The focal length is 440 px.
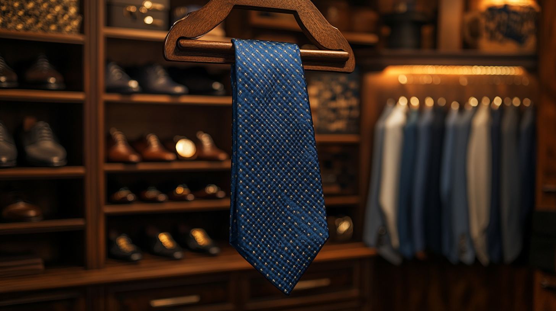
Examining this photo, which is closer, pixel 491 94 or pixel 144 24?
pixel 144 24

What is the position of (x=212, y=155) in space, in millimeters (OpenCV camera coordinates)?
(-308, 1, 2092)

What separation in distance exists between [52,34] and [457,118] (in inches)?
74.5

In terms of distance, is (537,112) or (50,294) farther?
(537,112)

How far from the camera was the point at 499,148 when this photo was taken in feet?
7.22

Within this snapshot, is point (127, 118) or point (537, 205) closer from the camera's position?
point (537, 205)

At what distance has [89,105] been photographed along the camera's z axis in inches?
73.5

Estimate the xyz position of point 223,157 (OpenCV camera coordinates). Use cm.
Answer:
(-26, 1, 211)

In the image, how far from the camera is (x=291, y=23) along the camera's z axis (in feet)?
7.48

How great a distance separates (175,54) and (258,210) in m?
0.25

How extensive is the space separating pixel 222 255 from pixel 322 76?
1065 millimetres

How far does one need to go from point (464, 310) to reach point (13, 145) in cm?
236

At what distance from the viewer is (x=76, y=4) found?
186 cm

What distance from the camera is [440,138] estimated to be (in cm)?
226

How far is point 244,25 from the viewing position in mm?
2283

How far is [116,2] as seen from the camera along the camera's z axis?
1.97 m

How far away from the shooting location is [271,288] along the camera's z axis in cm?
216

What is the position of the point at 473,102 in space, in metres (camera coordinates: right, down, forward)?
(1.04, -0.28, 2.38)

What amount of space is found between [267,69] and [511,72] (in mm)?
2082

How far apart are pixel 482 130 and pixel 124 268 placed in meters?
1.78

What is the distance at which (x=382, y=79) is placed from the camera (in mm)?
2480
